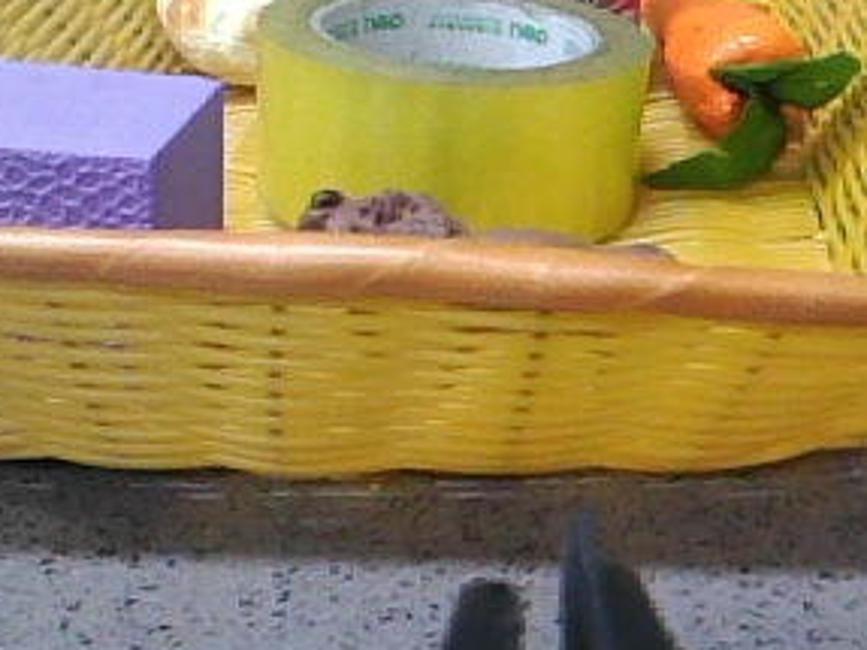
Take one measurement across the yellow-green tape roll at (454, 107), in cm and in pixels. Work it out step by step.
Physical span ≈ 10.3 cm
Edges: (258, 99), (641, 116)
Span in pixels = √((641 - 258)² + (116 - 99)²) = 383 px
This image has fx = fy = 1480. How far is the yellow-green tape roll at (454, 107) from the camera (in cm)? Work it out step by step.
Distance from the camera = focal length × physical span / span in pixels = 1480 × 10.3 / 383 = 39.8 cm
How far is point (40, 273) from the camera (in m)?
0.24
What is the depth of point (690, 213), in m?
0.43
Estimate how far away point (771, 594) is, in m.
0.27
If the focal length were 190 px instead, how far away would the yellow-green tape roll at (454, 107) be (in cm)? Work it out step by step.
Distance from the camera = focal length × physical span / span in pixels = 190 × 10.3 / 383 = 5.1 cm
